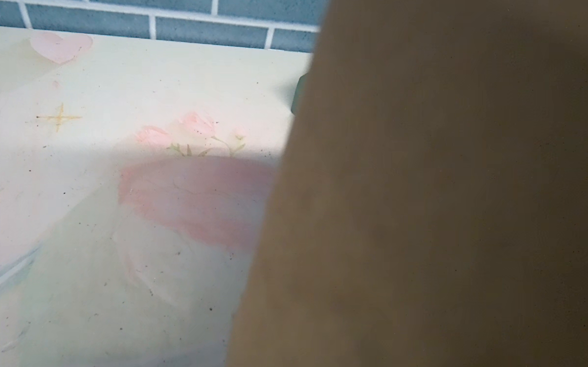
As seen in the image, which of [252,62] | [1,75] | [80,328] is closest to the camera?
[80,328]

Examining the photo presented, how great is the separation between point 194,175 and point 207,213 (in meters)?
0.033

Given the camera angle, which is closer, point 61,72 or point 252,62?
point 61,72

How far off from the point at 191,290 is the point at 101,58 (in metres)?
0.228

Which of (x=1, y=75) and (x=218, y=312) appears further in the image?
(x=1, y=75)

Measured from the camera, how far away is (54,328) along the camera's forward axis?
13.4 cm

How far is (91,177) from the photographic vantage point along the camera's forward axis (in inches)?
7.82

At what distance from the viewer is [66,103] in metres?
0.236

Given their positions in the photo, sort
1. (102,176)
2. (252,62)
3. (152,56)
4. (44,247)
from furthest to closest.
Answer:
1. (252,62)
2. (152,56)
3. (102,176)
4. (44,247)

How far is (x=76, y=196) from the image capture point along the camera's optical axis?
0.609ft

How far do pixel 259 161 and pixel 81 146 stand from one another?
0.128 meters

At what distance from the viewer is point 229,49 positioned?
344mm

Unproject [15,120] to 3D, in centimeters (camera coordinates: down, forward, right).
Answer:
(-4.4, 21.1, -20.1)

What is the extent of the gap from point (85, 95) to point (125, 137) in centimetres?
5.7

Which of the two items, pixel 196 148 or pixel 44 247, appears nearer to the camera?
pixel 44 247

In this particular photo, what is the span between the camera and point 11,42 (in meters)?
0.264

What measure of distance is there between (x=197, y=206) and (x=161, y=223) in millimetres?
26

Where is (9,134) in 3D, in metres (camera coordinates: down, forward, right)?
(-0.034, 0.202, -0.198)

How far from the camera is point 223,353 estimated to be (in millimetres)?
153

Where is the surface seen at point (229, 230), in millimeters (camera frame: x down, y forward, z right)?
(29, 203, -42)

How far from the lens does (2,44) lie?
0.260m

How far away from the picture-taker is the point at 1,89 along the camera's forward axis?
227 millimetres

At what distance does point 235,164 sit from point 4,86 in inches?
7.54
